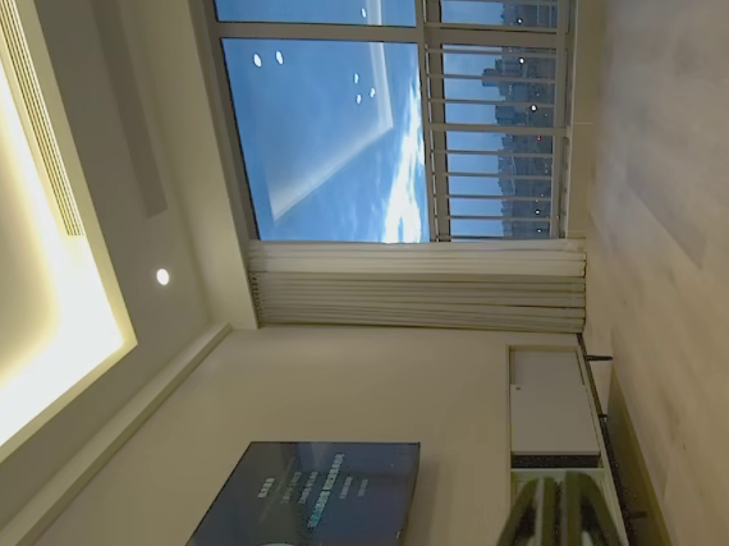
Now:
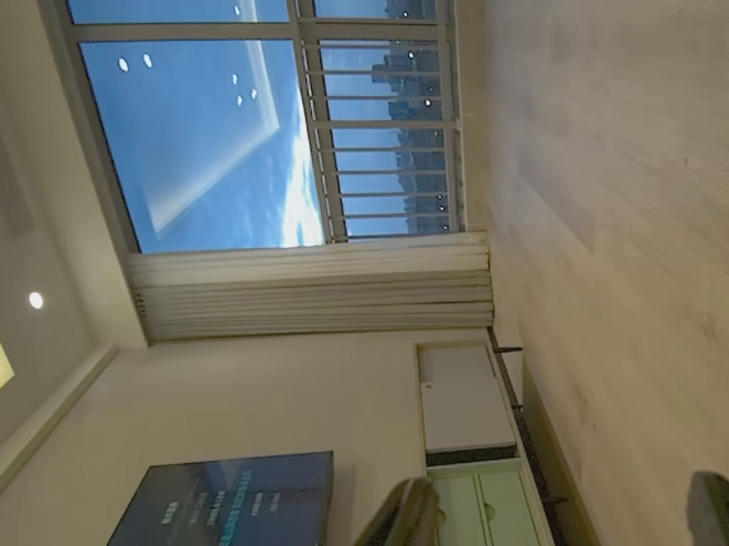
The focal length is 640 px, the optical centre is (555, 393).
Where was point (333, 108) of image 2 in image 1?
[449, 110]
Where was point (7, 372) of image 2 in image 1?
[131, 341]
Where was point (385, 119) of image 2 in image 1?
[495, 123]
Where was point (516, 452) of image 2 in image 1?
[599, 461]
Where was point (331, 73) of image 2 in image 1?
[451, 77]
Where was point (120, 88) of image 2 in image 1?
[253, 83]
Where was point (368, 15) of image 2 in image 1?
[487, 22]
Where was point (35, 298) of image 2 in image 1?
[161, 274]
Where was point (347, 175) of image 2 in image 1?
[455, 176]
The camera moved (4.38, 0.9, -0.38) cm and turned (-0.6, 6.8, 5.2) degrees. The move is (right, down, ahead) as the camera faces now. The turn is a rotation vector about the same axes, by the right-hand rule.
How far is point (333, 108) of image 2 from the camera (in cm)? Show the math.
Match in image 1: (449, 110)
Lens distortion: small
Without the rotation = (449, 110) rotated by (0.6, -6.8, -5.2) degrees = (342, 108)
Parallax in x = 342 - 333 = 9 px, too small to triangulate
Depth by eye ~ 395.0 cm
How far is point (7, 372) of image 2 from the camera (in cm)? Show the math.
Match in image 1: (131, 341)
Lens distortion: too large to triangulate
Depth by eye ~ 320.4 cm
